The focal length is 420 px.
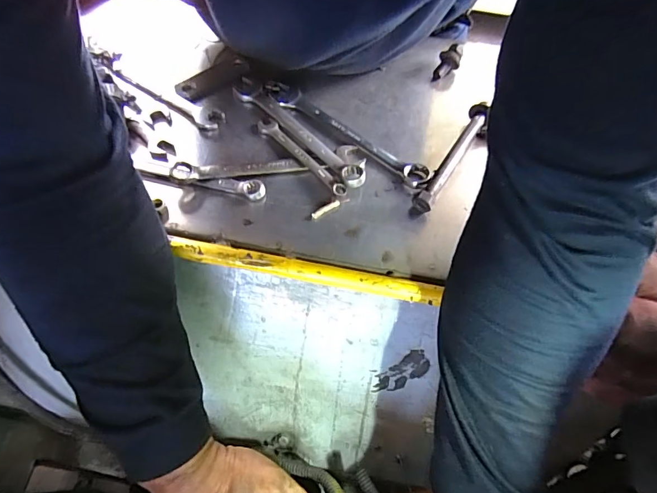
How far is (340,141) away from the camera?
399mm

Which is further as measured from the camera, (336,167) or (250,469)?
(336,167)

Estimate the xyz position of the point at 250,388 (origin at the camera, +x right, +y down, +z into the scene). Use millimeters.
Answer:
(-74, 135, 402)

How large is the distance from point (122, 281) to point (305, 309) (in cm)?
15.1

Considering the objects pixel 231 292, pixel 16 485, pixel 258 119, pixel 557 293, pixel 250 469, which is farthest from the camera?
pixel 16 485

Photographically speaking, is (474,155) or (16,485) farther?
(16,485)

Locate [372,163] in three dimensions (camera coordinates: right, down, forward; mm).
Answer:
(41, -76, 391)

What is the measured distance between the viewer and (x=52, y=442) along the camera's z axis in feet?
1.745

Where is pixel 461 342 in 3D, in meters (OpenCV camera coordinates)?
(0.089, 0.065, 0.288)

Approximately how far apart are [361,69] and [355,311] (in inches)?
9.81

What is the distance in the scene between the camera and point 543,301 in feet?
0.818

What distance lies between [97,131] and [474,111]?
1.077 feet

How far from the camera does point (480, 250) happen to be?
0.278 meters

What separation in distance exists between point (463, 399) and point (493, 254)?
0.337 feet

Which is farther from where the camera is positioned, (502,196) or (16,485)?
(16,485)

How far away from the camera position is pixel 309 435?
1.367 ft

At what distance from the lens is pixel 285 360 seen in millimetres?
390

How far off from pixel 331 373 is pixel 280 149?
8.32 inches

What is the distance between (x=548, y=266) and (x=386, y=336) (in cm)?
16.4

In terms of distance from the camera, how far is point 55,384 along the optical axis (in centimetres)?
42.3

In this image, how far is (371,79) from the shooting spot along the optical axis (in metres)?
0.451

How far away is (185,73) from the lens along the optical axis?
67.6 centimetres

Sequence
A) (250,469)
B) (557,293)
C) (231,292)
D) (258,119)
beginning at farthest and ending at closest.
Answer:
(258,119), (231,292), (250,469), (557,293)
